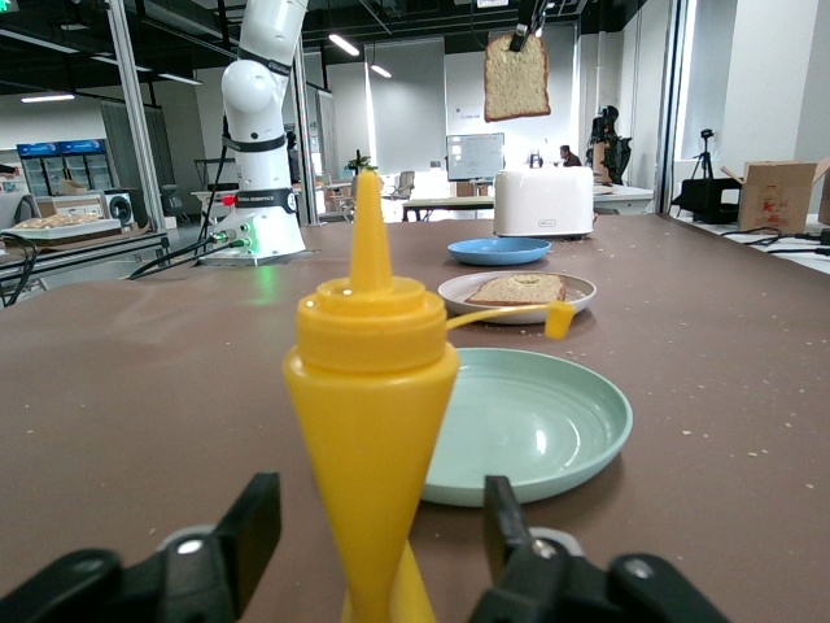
Side of the mint-green plate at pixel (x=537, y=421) with respect to the end effector: left or right? Tell me briefly. -> Going by the photo, right.
Advance the TCP 40 centimetres along its approach direction: would it remain short of the mint-green plate? -> No
camera view, up or down, to get the fingers pointed at the yellow squeeze bottle
Tell me briefly. -> Should be up.
How far away from the viewer does the yellow squeeze bottle sit? Tell me briefly. -> 11.3 centimetres.
